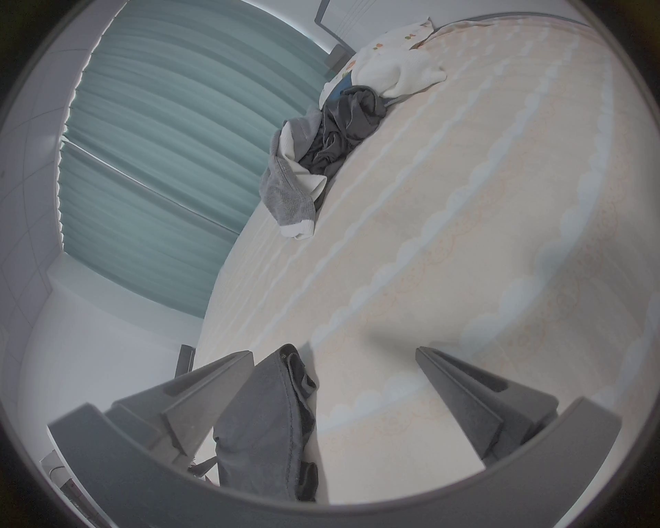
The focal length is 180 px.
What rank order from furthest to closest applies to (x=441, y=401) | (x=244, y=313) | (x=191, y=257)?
(x=191, y=257), (x=244, y=313), (x=441, y=401)

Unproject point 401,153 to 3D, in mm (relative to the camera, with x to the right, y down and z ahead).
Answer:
(87, -135, 187)

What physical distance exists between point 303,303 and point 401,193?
0.167 meters

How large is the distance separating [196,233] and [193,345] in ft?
5.051

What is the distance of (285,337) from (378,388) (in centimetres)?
14.5

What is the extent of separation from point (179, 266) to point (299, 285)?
218.4 centimetres

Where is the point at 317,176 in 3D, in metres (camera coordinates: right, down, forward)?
(-0.020, -0.151, 0.286)

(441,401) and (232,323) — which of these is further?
(232,323)

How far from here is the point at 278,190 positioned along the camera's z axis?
0.930 feet

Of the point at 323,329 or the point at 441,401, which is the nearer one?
the point at 441,401

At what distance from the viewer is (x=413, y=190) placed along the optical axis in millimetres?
152

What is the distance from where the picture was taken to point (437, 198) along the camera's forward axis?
129 millimetres

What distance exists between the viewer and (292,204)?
0.947ft

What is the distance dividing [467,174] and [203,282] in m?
2.437

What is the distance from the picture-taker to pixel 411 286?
0.120m

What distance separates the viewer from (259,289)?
37.2cm

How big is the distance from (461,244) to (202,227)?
194.6 centimetres

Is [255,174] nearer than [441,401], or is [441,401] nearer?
[441,401]

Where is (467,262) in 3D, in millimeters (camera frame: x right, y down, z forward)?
(86, -1, 95)

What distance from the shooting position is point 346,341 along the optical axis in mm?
144

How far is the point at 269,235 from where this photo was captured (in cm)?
49.0

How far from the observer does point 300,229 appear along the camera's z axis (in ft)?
0.950

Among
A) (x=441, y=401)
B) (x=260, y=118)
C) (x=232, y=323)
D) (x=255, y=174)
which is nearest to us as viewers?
(x=441, y=401)
